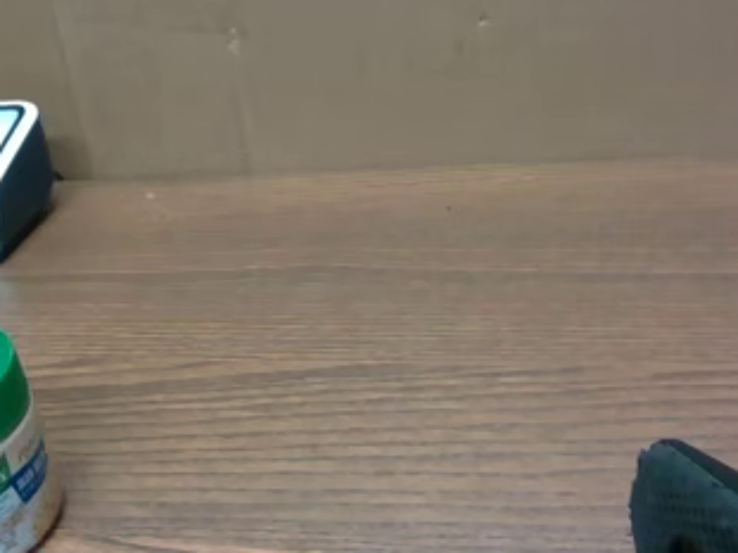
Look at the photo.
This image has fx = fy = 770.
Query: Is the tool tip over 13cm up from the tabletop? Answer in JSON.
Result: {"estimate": true}
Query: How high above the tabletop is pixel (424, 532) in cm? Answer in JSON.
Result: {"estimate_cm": 0.0}
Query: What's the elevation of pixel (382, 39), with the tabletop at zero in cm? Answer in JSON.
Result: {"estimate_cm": 10.7}
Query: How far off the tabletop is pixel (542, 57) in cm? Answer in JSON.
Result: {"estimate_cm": 8.5}
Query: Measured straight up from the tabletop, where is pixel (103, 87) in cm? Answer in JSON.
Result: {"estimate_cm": 8.4}
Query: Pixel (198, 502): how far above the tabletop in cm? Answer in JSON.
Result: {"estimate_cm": 0.0}
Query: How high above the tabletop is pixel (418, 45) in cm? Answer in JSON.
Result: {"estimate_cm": 10.1}
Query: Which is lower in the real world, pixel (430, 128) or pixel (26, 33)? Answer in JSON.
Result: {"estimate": "pixel (430, 128)"}
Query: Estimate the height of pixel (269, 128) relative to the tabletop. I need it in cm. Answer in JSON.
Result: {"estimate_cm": 3.9}
